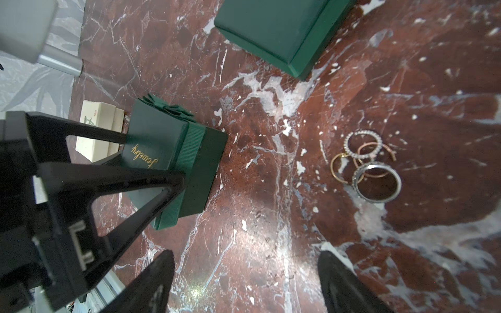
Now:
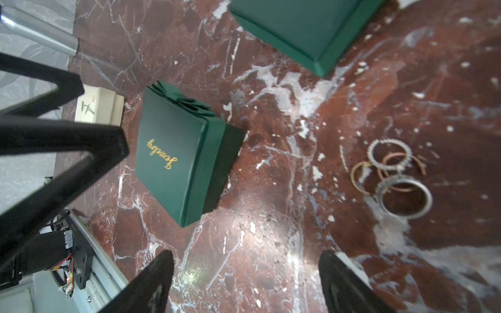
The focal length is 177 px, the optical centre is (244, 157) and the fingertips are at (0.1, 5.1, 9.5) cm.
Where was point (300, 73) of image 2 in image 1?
[281, 77]
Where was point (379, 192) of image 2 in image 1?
[355, 180]
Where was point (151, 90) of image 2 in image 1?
[140, 101]
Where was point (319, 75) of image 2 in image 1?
[295, 76]
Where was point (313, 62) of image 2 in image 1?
[287, 65]
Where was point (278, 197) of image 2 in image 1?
[266, 193]
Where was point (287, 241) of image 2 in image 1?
[276, 235]
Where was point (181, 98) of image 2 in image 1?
[166, 105]
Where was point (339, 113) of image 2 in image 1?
[317, 111]
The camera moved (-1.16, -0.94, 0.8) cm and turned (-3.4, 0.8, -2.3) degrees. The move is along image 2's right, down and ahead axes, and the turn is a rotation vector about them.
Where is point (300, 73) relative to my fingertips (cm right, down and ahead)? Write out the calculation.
In image 1: (281, 77)
Lens distortion: small
With the camera's turn undone = (281, 77) rotated by (3.4, -0.8, 2.3) degrees = (283, 66)
Disparity in x = 283 - 300 = -17 px
Pixels from centre = 283 - 244 = 39 px
Depth = (focal length * move right - pixels from centre * move ahead) / disparity = (177 * (-1.16) - 39 * 0.8) / (-17) = (-205.32 - 31.2) / (-17) = -236.52 / (-17) = 13.9 cm
Right of the camera: about 4.4 cm
Down from the camera: about -6.2 cm
Offset = (right, down, depth) - fingertips = (4.4, -6.2, 13.9) - (0.1, 5.1, 9.5) = (4.3, -11.3, 4.4) cm
Would the fingertips close on that exact spot? no
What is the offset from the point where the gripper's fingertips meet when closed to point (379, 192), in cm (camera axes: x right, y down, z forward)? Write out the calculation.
In image 1: (355, 180)
Lens distortion: small
With the camera's turn undone = (355, 180) rotated by (3.4, -0.8, 2.3) degrees = (350, 174)
Disparity in x = 350 - 379 = -29 px
Pixels from centre = 350 - 244 = 106 px
Depth = (focal length * move right - pixels from centre * move ahead) / disparity = (177 * (-1.16) - 106 * 0.8) / (-29) = (-205.32 - 84.8) / (-29) = -290.12 / (-29) = 10.0 cm
Right of the camera = (x - centre x) * depth / focal length = (379 - 244) * 10.0 / 177 = 7.6 cm
Down from the camera = (y - centre y) * depth / focal length = (192 - 157) * 10.0 / 177 = 2.0 cm
Offset = (right, down, depth) - fingertips = (7.6, 2.0, 10.0) - (0.1, 5.1, 9.5) = (7.5, -3.1, 0.5) cm
Would the fingertips close on that exact spot? no
